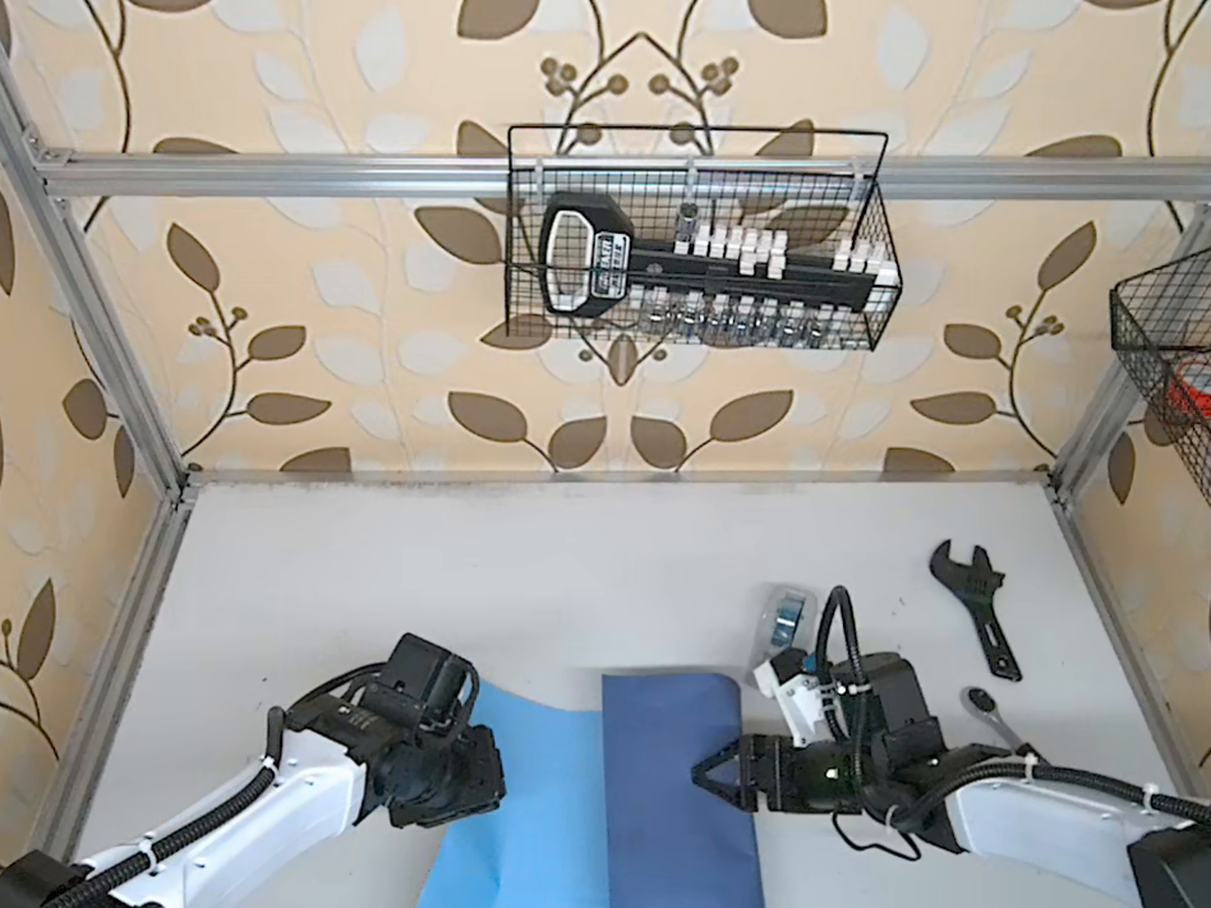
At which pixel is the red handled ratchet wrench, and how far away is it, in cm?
(979, 700), 100.2 cm
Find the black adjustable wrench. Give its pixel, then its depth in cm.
(975, 580), 111.0 cm
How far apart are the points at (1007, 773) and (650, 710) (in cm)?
36.8
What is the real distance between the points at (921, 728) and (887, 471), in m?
0.596
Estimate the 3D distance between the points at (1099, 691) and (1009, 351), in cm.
40.6
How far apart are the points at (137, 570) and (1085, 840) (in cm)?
108.6
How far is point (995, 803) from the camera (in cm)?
62.1
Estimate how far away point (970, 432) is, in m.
1.205
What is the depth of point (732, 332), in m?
0.904
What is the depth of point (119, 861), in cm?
46.2
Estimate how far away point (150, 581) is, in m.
1.186
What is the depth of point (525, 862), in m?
0.896
